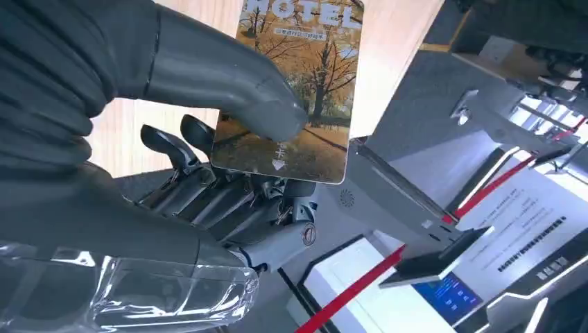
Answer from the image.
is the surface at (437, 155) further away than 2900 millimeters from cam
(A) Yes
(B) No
(A) Yes
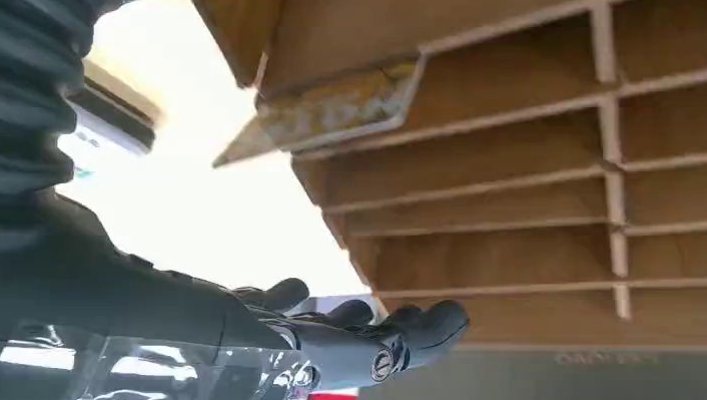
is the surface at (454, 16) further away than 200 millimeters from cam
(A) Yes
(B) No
(B) No
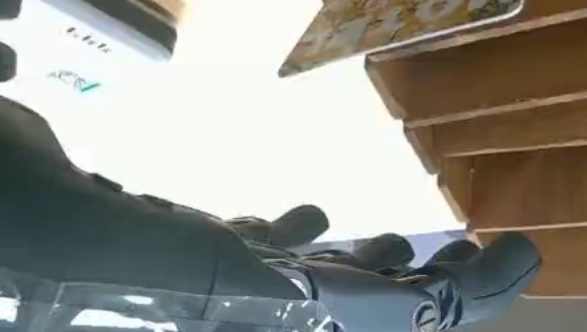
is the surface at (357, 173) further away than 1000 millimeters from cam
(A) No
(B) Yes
(A) No
